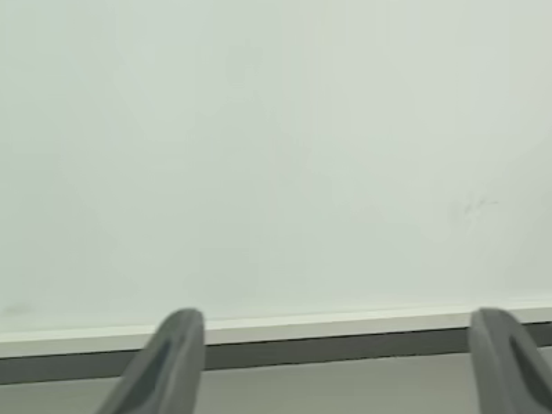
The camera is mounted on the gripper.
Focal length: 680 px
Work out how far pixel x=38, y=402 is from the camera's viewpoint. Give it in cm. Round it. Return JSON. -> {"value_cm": 72}
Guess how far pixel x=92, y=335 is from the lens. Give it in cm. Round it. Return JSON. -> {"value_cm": 72}
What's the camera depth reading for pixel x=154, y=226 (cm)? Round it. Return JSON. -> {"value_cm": 68}
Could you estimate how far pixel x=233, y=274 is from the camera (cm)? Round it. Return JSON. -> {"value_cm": 72}
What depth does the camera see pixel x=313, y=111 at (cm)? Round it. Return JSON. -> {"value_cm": 65}
